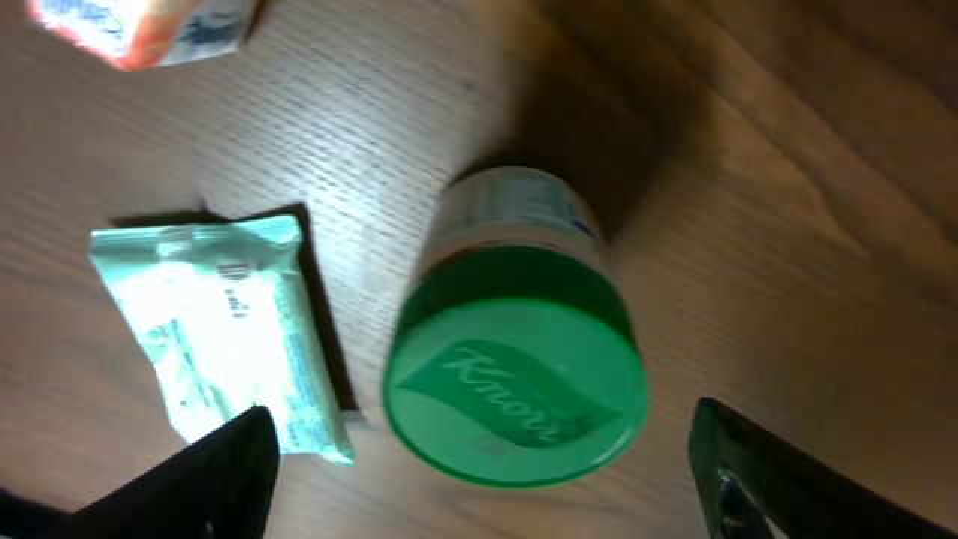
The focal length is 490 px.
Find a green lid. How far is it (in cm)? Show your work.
Position in the image: (517, 391)
Opposite edges: (388, 366), (639, 366)
Span in pixels = 639 - 388 = 251 px
Physical span ≈ 5.9 cm
Distance from the camera = focal length * physical span / span in pixels = 490 * 5.9 / 251 = 11.5 cm
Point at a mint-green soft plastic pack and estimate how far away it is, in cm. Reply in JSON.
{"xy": [204, 283], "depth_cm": 18.9}
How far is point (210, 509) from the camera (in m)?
0.073
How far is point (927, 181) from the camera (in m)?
0.168
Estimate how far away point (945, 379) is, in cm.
21.2
